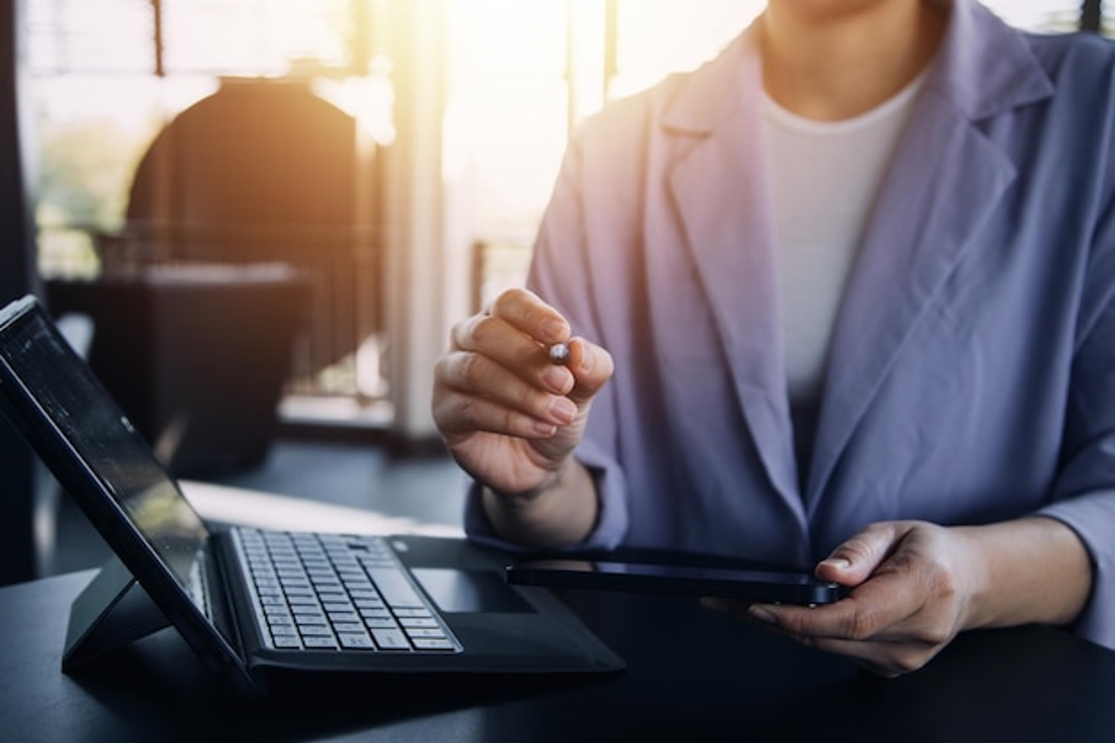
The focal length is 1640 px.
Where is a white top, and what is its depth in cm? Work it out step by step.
Pixel: (823, 218)
Endpoints: (791, 400), (841, 122)
Size in pixels = √((841 - 791)² + (400 - 122)²) = 282 px
True size ≈ 22.6 cm
Depth = focal length · true size / size in pixels = 1640 · 22.6 / 282 = 131.4 cm
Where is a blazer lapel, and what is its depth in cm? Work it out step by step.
Pixel: (736, 252)
Endpoints: (722, 59), (800, 515)
Size in pixels = √((800 - 722)² + (515 - 59)²) = 463 px
True size ≈ 36.6 cm
Depth = focal length · true size / size in pixels = 1640 · 36.6 / 463 = 129.6 cm
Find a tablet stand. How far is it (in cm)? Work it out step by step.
Pixel: (109, 615)
Endpoints: (63, 670), (139, 585)
Size in pixels = √((139 - 63)² + (670 - 585)²) = 114 px
True size ≈ 6.4 cm
Depth = focal length · true size / size in pixels = 1640 · 6.4 / 114 = 92.1 cm
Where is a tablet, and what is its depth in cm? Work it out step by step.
Pixel: (677, 581)
Endpoints: (506, 571), (841, 592)
Size in pixels = √((841 - 506)² + (592 - 571)²) = 336 px
True size ≈ 17.8 cm
Depth = focal length · true size / size in pixels = 1640 · 17.8 / 336 = 86.9 cm
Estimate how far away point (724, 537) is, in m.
1.276
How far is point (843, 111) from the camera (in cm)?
132.9
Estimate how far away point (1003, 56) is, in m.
1.248
